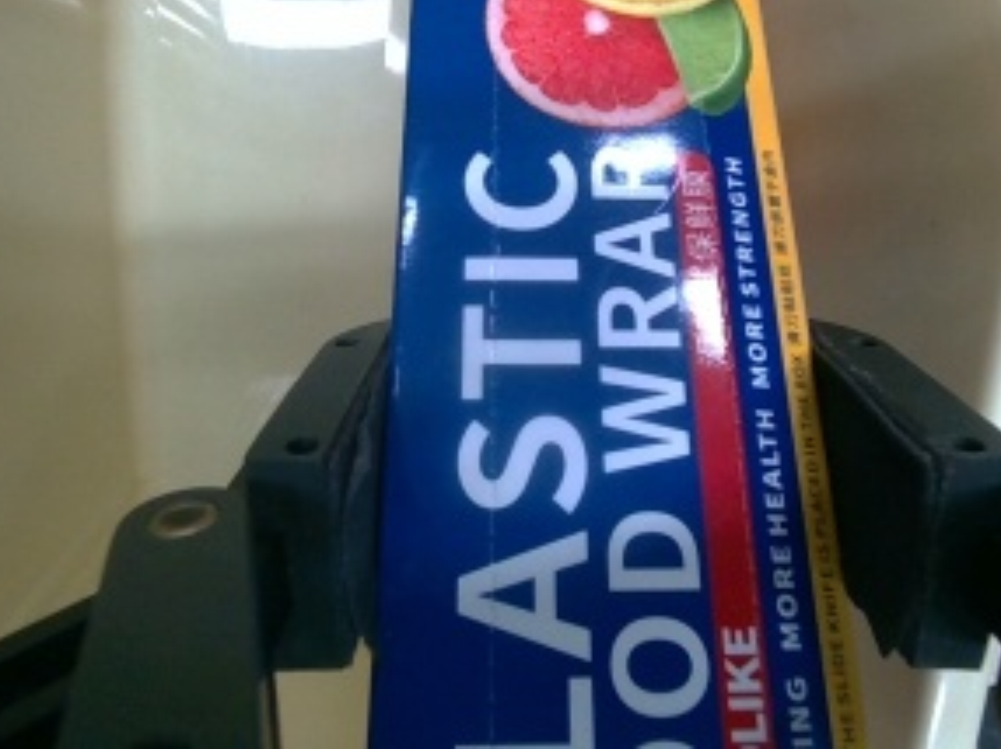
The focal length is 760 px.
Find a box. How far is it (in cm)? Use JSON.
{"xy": [617, 614], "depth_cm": 8.0}
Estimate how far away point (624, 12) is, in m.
0.103
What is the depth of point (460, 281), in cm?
8.9
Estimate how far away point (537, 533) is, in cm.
8.2
